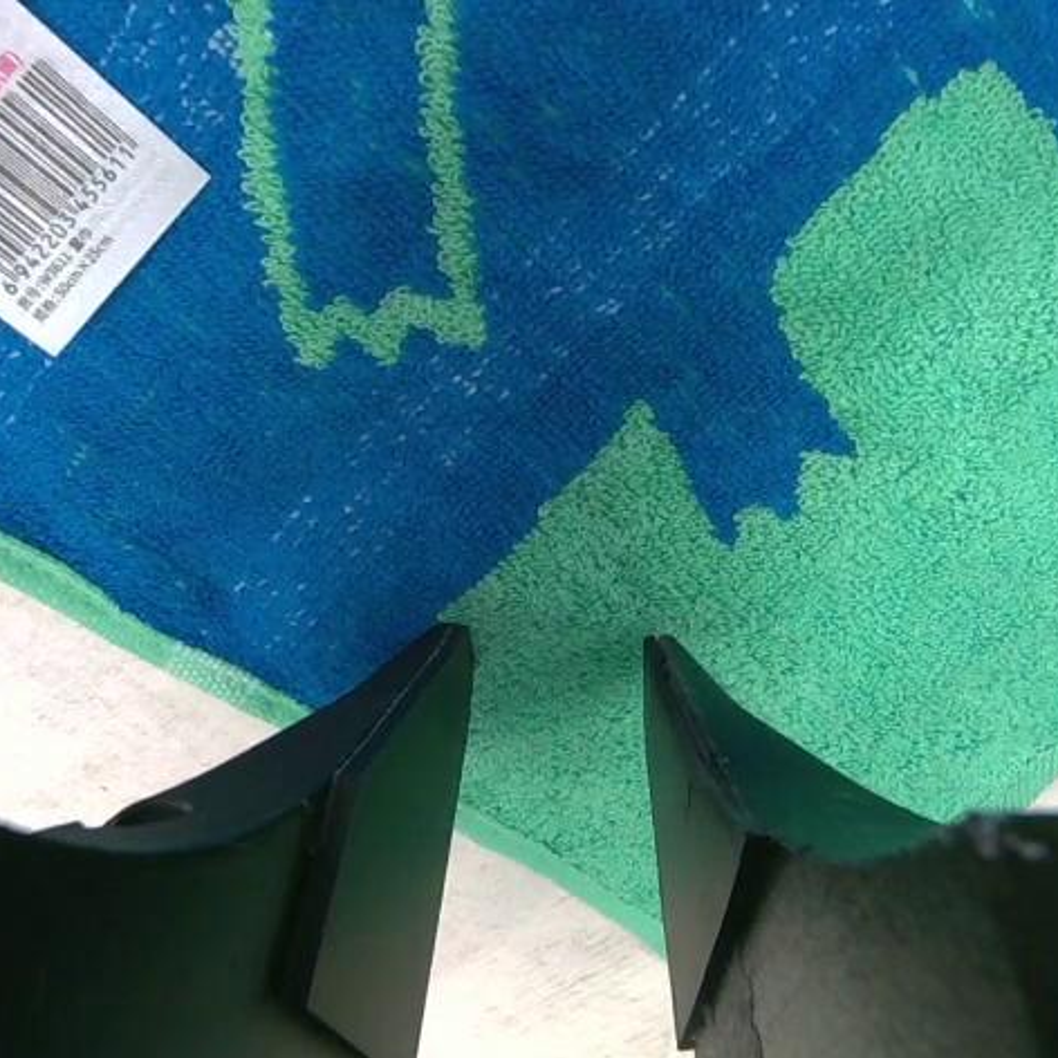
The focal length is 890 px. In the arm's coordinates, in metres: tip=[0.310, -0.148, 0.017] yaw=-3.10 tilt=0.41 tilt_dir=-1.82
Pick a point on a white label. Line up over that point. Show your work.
White label: at (21, 178)
Going straight down, the gripper lands at: (551, 635)
Gap right in the picture ≈ -0.065 m
Gap up in the picture ≈ 0.076 m
Picture right, in the arm's axes = (cos(yaw), sin(yaw)) = (cos(-3.10), sin(-3.10)) = (-0.999, -0.042)
Picture up, in the arm's axes = (-sin(yaw), cos(yaw)) = (0.042, -0.999)
Move = gap right * picture right + gap up * picture up = -0.065 * (-0.999, -0.042) + 0.076 * (0.042, -0.999) = (0.068, -0.073) m
New position = tip + move = (0.310, -0.148) + (0.068, -0.073) = (0.378, -0.221) m
Distance to move = sqrt(0.068^2 + (-0.073)^2) = 0.100 m
Lined up before the move (within 0.02 m)? 0.100 >= 0.02, so no
